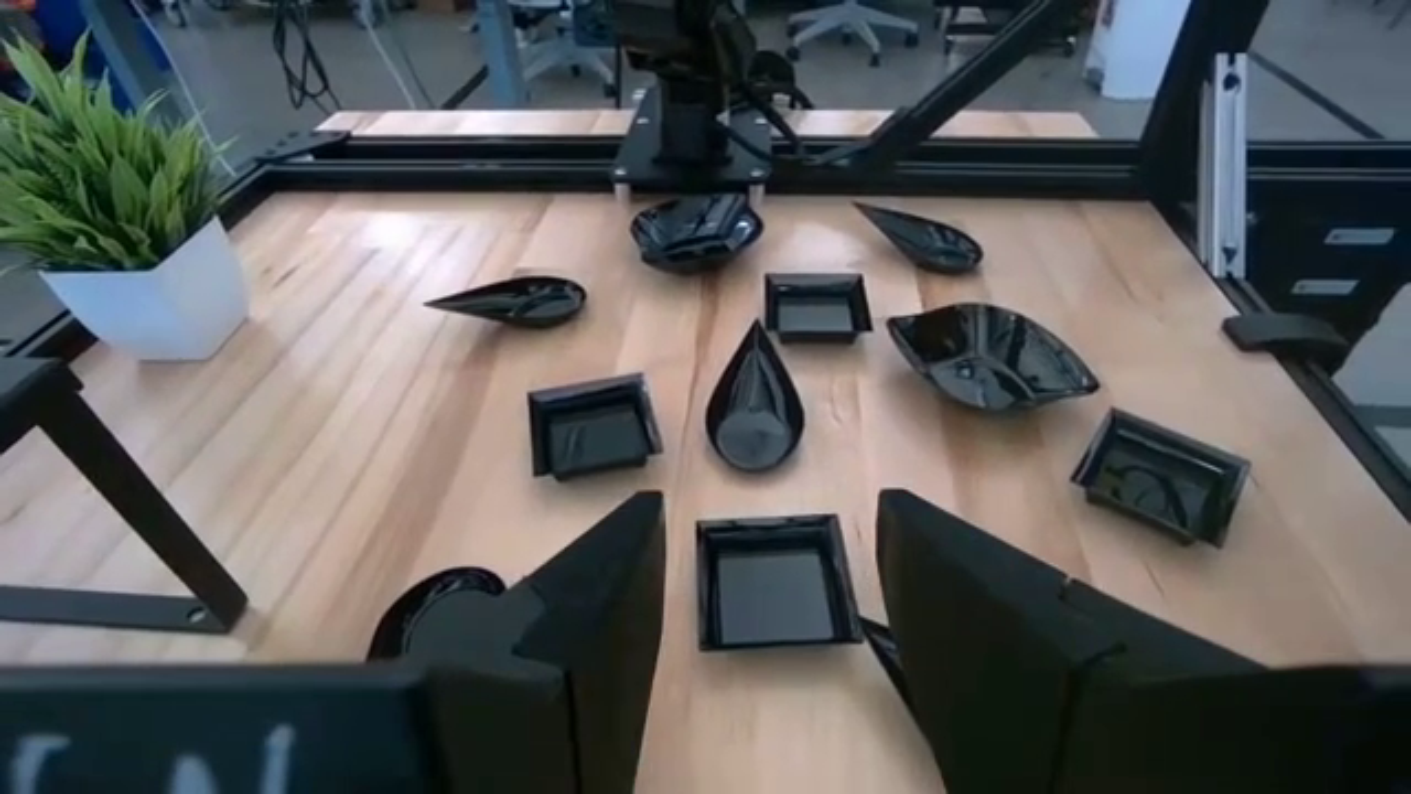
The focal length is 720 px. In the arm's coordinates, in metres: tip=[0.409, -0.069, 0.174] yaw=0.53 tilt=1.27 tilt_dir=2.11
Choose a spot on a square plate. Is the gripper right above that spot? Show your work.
Square plate: at (777, 585)
Where the gripper would land: below the picture
Offset right in the picture ≈ 0.015 m
Offset up in the picture ≈ 0.115 m
Picture right, in the arm's axes = (cos(yaw), sin(yaw)) = (cos(0.53), sin(0.53)) = (0.863, 0.506)
Picture up, in the arm's axes = (-sin(yaw), cos(yaw)) = (-0.506, 0.863)
Move = offset right × picture right + offset up × picture up = 0.015 × (0.863, 0.506) + 0.115 × (-0.506, 0.863) = (-0.045, 0.107) m
Goal = tip + move = (0.409, -0.069) + (-0.045, 0.107) = (0.364, 0.038) m
Distance to move = √((-0.045)² + 0.107²) = 0.116 m
Lined up (within 0.02 m)? 0.116 ≥ 0.02, so no
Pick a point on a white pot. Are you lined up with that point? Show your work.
White pot: at (159, 307)
Where the gripper would land: below the picture
Offset right in the picture ≈ -0.325 m
Offset up in the picture ≈ 0.275 m
Picture right, in the arm's axes = (cos(yaw), sin(yaw)) = (cos(0.53), sin(0.53)) = (0.863, 0.506)
Picture up, in the arm's axes = (-sin(yaw), cos(yaw)) = (-0.506, 0.863)
Move = offset right × picture right + offset up × picture up = -0.325 × (0.863, 0.506) + 0.275 × (-0.506, 0.863) = (-0.420, 0.073) m
Goal = tip + move = (0.409, -0.069) + (-0.420, 0.073) = (-0.011, 0.004) m
Distance to move = √((-0.420)² + 0.073²) = 0.426 m
Lined up (within 0.02 m)? 0.426 ≥ 0.02, so no
